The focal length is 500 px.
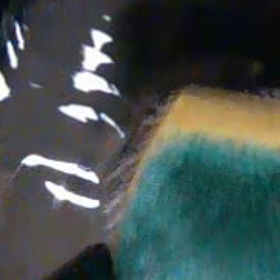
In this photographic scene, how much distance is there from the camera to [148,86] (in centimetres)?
10.0

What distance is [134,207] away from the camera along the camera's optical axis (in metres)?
0.090

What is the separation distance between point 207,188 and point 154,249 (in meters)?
0.014

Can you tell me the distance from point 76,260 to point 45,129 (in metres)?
0.030

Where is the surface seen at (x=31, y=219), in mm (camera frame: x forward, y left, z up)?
(117, 22, -17)

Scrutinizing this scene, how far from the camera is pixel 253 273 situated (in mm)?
85

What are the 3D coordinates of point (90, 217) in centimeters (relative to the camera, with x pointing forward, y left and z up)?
(11.4, 1.0, -1.6)

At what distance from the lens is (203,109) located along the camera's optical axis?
8.6 centimetres

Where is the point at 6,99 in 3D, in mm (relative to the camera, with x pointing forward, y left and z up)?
(107, 25, 8)

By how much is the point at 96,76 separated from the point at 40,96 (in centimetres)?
1.2

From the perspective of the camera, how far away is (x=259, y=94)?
9.6 centimetres

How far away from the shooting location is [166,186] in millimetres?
86

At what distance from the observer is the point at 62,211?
115 mm

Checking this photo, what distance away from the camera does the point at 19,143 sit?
0.111 metres

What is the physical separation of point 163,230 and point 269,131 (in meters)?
0.025

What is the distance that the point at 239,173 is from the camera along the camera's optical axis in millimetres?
82
